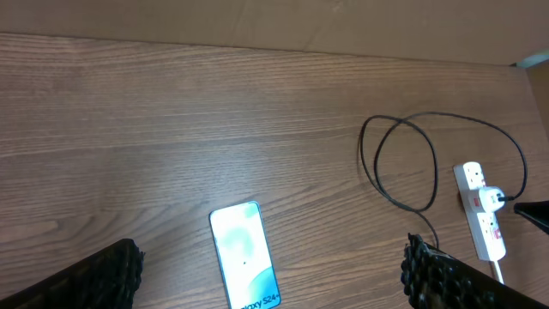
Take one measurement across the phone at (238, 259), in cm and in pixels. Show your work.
Real size ≈ 7.4 cm
Opposite edges: (219, 264), (268, 252)
Apparent size = √((268 − 219)² + (264 − 252)²) = 50 px
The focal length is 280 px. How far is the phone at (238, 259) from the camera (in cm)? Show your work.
Depth = focal length × real size / apparent size = 280 × 7.4 / 50 = 41.4 cm
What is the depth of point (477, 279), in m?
0.066
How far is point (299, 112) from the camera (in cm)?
50.6
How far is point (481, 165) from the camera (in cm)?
65.7
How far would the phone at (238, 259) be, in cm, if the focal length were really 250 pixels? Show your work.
Depth = focal length × real size / apparent size = 250 × 7.4 / 50 = 37.0 cm
